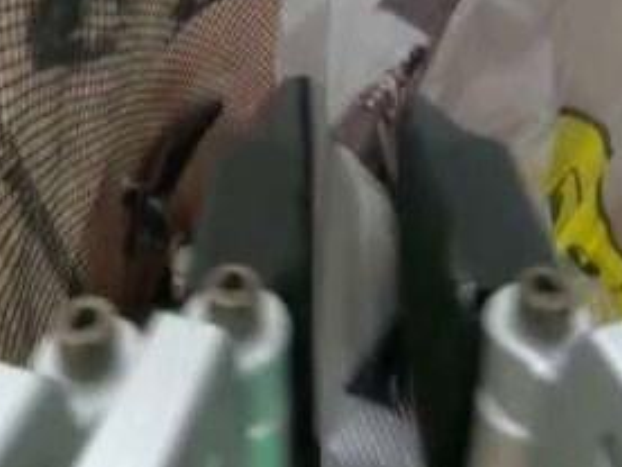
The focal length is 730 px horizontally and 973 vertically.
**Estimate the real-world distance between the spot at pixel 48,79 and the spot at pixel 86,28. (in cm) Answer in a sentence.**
The real-world distance between the spot at pixel 48,79 and the spot at pixel 86,28 is approximately 3.3 cm.

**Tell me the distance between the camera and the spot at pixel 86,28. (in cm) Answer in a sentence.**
The camera is separated from the spot at pixel 86,28 by 42.5 cm.

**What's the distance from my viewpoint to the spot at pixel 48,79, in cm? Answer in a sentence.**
Judging by eye, the spot at pixel 48,79 is 41.3 cm from the camera.

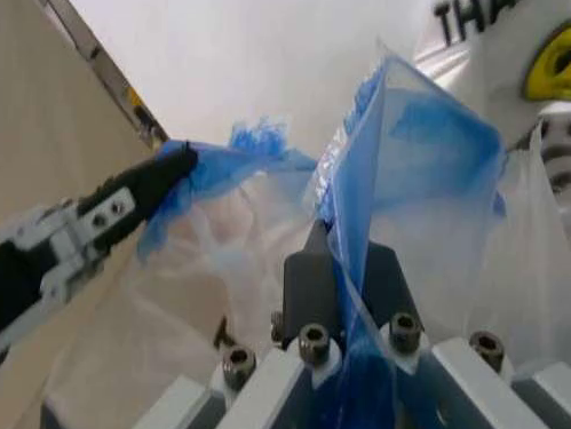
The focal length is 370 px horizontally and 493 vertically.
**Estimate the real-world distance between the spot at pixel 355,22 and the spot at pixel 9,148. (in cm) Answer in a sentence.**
The real-world distance between the spot at pixel 355,22 and the spot at pixel 9,148 is approximately 187.1 cm.

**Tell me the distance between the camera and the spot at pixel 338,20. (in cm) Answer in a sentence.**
The camera is separated from the spot at pixel 338,20 by 46.3 cm.

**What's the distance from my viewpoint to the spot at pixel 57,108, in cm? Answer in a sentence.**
Judging by eye, the spot at pixel 57,108 is 185.4 cm from the camera.

